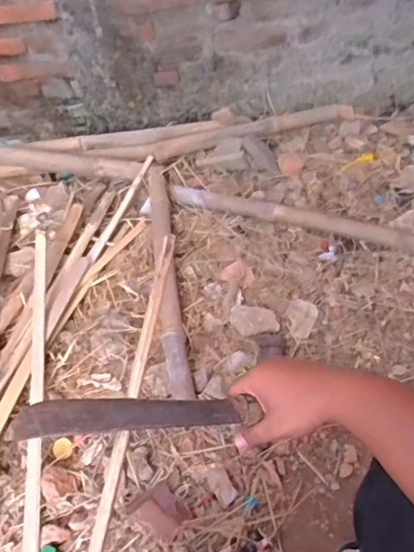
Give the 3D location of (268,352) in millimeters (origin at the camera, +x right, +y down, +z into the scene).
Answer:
(125, 156, 993)

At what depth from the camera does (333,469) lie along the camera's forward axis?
85.5cm

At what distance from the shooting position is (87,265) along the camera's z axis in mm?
1192

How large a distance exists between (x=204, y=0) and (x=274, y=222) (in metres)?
0.622

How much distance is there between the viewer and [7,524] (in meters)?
0.844

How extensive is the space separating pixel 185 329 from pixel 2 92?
2.930 feet

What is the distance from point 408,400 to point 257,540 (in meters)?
0.508

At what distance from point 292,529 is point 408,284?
0.595 meters

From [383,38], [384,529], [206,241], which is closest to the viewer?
[384,529]

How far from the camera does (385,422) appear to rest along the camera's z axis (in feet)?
1.340

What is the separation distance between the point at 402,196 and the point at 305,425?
91.8cm

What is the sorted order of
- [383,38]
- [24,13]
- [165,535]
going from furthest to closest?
[383,38] > [24,13] > [165,535]

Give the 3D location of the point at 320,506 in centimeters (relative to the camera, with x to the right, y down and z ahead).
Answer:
(19.5, 39.7, 81.8)

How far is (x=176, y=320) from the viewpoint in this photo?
1.026 metres

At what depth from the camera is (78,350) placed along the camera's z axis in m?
1.052

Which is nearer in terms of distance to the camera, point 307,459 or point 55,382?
point 307,459

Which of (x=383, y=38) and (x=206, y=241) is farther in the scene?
(x=383, y=38)

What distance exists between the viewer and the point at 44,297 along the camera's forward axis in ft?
3.519

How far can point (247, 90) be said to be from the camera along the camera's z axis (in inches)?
60.61

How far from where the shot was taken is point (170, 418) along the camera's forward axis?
0.472 meters

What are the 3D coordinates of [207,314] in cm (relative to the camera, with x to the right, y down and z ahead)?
(0.2, 8.6, 107.8)

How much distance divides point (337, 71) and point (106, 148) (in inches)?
28.40
